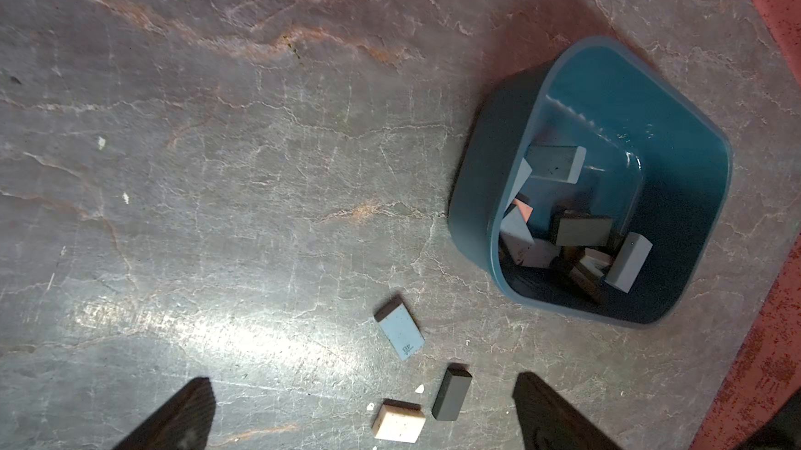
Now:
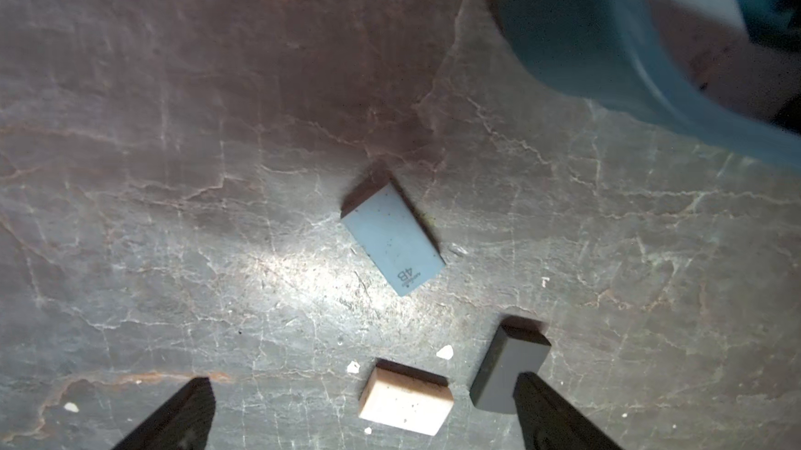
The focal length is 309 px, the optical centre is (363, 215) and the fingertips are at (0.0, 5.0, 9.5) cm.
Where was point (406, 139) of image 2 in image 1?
[407, 279]
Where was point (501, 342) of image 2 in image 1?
[449, 378]
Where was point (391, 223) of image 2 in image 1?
[401, 322]
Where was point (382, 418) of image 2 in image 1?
[387, 436]
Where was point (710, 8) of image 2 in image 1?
[520, 234]
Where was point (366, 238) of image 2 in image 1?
[389, 331]
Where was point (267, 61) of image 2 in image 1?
[348, 248]
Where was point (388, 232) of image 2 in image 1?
[400, 327]
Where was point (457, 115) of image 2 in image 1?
[430, 266]
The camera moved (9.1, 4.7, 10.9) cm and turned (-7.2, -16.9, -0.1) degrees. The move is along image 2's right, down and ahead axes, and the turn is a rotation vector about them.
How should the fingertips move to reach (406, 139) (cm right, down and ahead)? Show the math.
In image 1: (407, 279)
Lens distortion: small, but non-square pixels can throw off triangulation
Estimated depth: about 12.5 cm
Right of the camera: about 1.8 cm
Down from the camera: about -2.9 cm
From the fingertips = (right, down, depth) - fingertips = (1.8, -2.9, 12.5) - (0.0, 5.0, 9.5) = (1.8, -7.9, 3.0) cm
If I closed now, would that point be between the fingertips? no
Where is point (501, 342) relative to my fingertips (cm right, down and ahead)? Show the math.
In image 1: (449, 378)
Lens distortion: small
With the camera's turn undone = (449, 378) rotated by (7.2, 16.9, 0.1) degrees = (550, 349)
Disparity in x = 550 - 501 = 49 px
Pixels from centre = 550 - 363 = 187 px
Depth = (focal length * move right - pixels from centre * move ahead) / disparity = (309 * 9.1 - 187 * 10.9) / 49 = (2811.9 - 2038.3) / 49 = 773.6 / 49 = 15.8 cm
Right of the camera: about 7.1 cm
Down from the camera: about 6.0 cm
From the fingertips = (right, down, depth) - fingertips = (7.1, 6.0, 15.8) - (0.0, 5.0, 9.5) = (7.1, 1.0, 6.3) cm
If I closed now, would that point be between the fingertips? no
